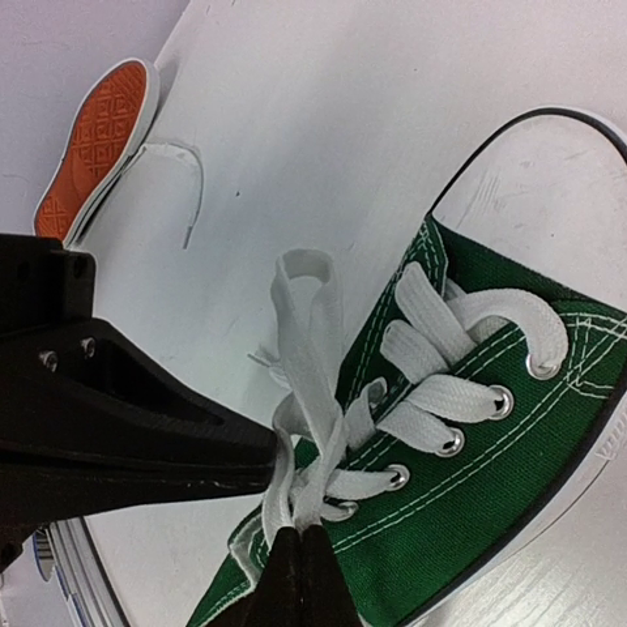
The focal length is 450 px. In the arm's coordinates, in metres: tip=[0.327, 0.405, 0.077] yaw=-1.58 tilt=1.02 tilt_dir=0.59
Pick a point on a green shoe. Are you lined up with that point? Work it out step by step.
Green shoe: pixel (498, 371)
Where the gripper would land if it went straight down: (314, 538)
Error right in the image: about 0.034 m
Error up in the image: about 0.038 m
Image right, in the arm's axes = (cos(yaw), sin(yaw)) = (cos(-1.58), sin(-1.58)) = (-0.009, -1.000)
Image up, in the arm's axes = (-sin(yaw), cos(yaw)) = (1.000, -0.009)
Move = error right * image right + error up * image up = 0.034 * (-0.009, -1.000) + 0.038 * (1.000, -0.009) = (0.038, -0.034) m
Goal = tip + move = (0.327, 0.405) + (0.038, -0.034) = (0.365, 0.371) m
Distance to move = sqrt(0.038^2 + (-0.034)^2) = 0.051 m
Lined up (within 0.02 m)? 0.051 >= 0.02, so no
